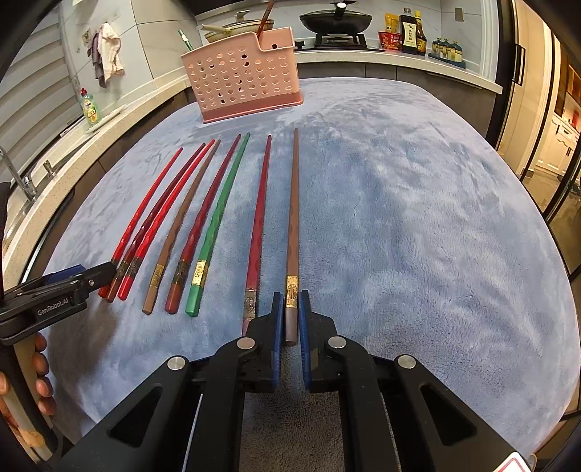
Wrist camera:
**Question:** Depth of the holder at pixel (x=243, y=80) from the viewer? Use centimetres. Round it.
**Answer:** 28 cm

**Question:** If I drew a straight line from the holder at pixel (x=243, y=80) to the surface at (x=309, y=367), how long would it be? Use centimetres. Round it.
**Answer:** 38 cm

**Question:** How far back from the lens is the surface at (x=387, y=118)? Use centimetres. Round it.
**Answer:** 25 cm

**Question:** Find the distance between the surface at (x=404, y=353) and the camera. Use centimetres. Round it.
**Answer:** 10 cm

**Question:** Checking: how far is the surface at (x=240, y=242) from my camera right now? Use centimetres. Round it.
**Answer:** 16 cm

**Question:** is the surface at (x=399, y=123) further away than 20 cm from cam
**Answer:** yes

